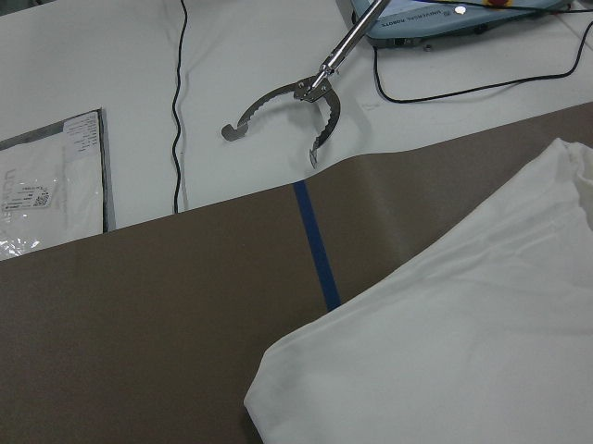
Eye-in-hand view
pixel (80,411) depth from viewpoint - 29 centimeters
depth gap pixel (258,152) vs pixel (310,292) - 23 centimeters
distant one of pixel (115,279), pixel (173,133) - Pixel (173,133)
depth to pixel (80,216) - 52 centimeters
